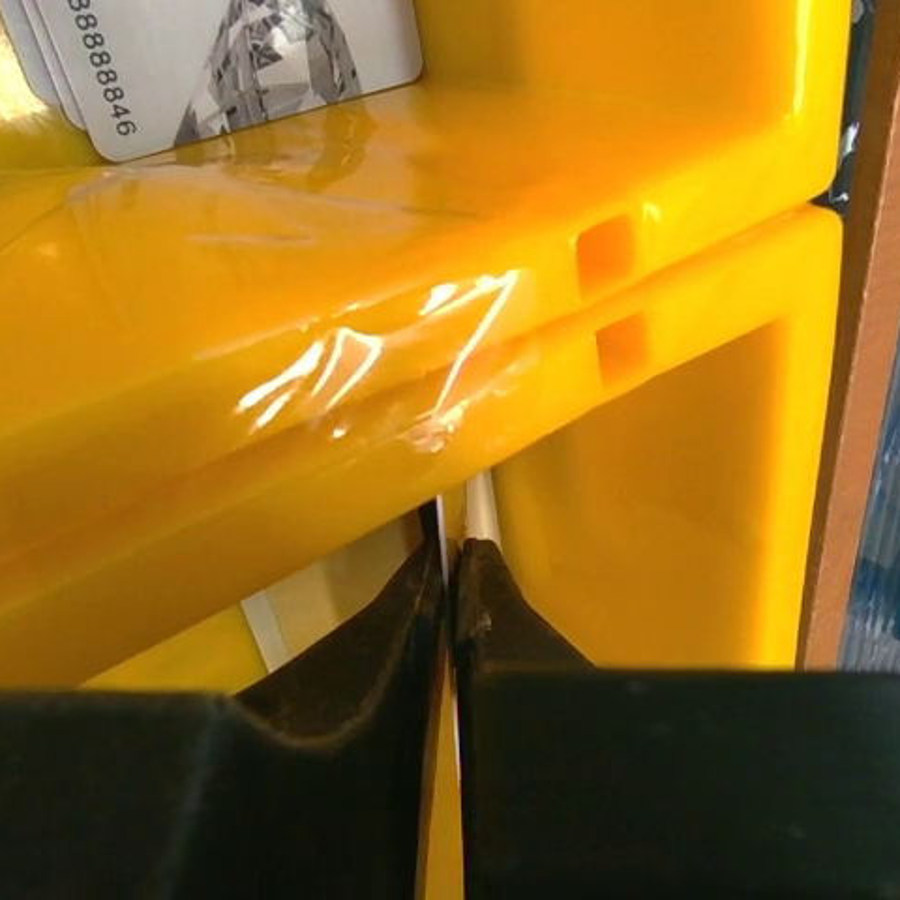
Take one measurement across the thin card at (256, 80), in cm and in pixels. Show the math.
Real size ≈ 5.0 cm
Edges: (66, 80), (411, 80)
Size in the image = 411 − 66 = 345 px
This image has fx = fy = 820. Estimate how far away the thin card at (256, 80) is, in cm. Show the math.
Depth = focal length × real size ÷ size in the image = 820 × 5.0 ÷ 345 = 11.9 cm
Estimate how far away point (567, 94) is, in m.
0.10
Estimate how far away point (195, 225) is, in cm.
7.6
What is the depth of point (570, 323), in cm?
7.6
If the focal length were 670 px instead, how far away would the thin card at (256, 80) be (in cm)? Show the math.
Depth = focal length × real size ÷ size in the image = 670 × 5.0 ÷ 345 = 9.7 cm
